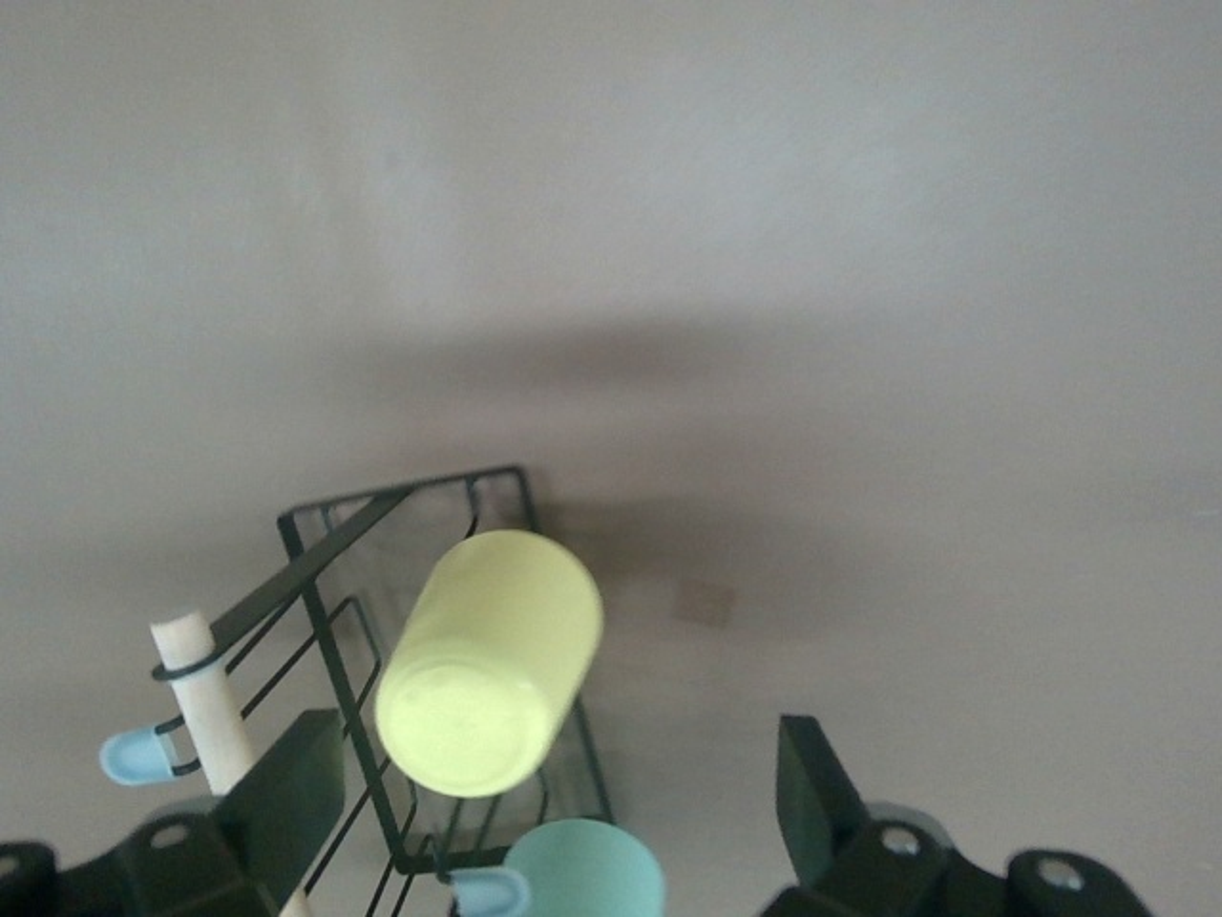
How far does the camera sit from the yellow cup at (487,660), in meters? 0.227 meters
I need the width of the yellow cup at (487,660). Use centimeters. 6.2 centimeters
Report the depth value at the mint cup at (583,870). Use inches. 13.5 inches
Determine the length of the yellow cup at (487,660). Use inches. 3.8 inches
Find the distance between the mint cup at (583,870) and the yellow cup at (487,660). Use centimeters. 17.5 centimeters
